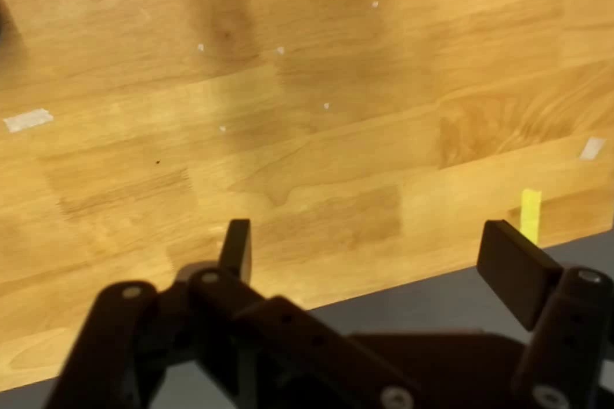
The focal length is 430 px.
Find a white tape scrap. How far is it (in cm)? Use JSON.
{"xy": [34, 118], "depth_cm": 39.5}
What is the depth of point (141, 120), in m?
0.411
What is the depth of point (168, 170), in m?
0.437
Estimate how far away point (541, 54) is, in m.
0.441
